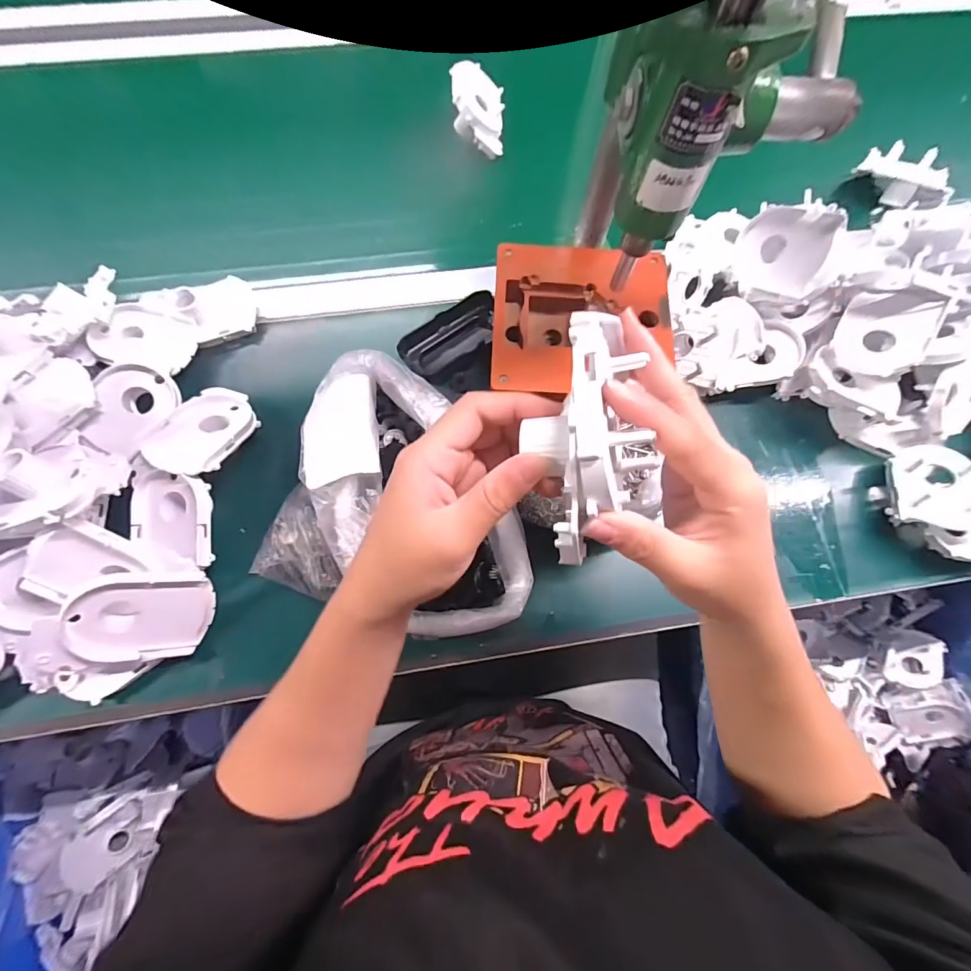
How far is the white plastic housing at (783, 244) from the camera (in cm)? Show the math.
Edges: (733, 250), (843, 250)
Real size ≈ 10.0 cm
Apparent size = 843 − 733 = 110 px
Focal length ≈ 450 px
Distance = focal length × real size / apparent size = 450 × 10.0 / 110 = 40.9 cm
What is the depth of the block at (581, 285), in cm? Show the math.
Edges: (492, 322), (670, 322)
Real size ≈ 16.0 cm
Apparent size = 670 − 492 = 178 px
Distance = focal length × real size / apparent size = 450 × 16.0 / 178 = 40.4 cm
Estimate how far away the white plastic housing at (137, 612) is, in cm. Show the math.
Edges: (58, 619), (214, 617)
Real size ≈ 11.6 cm
Apparent size = √((214 − 58)² + (619 − 617)²) = 156 px
Distance = focal length × real size / apparent size = 450 × 11.6 / 156 = 33.5 cm
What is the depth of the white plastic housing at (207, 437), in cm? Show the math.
Edges: (164, 471), (243, 394)
Real size ≈ 9.7 cm
Apparent size = √((243 − 164)² + (471 − 394)²) = 110 px
Distance = focal length × real size / apparent size = 450 × 9.7 / 110 = 39.7 cm
